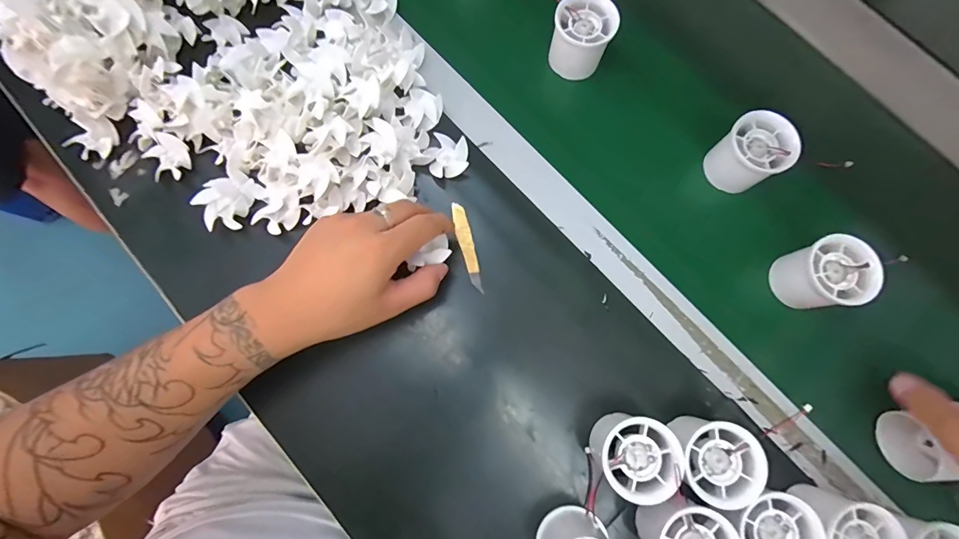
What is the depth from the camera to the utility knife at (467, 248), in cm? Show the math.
Edges: (455, 202), (478, 290)
Actual span across the view ≈ 8.1 cm
Span in pixels = √((478 − 455)² + (290 − 202)²) = 91 px
Focal length ≈ 420 px
Depth = focal length × actual span / span in pixels = 420 × 8.1 / 91 = 37.4 cm
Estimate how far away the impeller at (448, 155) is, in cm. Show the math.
Edges: (440, 133), (440, 178)
Actual span across the view ≈ 4.2 cm
Span in pixels = 178 − 133 = 45 px
Depth = focal length × actual span / span in pixels = 420 × 4.2 / 45 = 39.2 cm
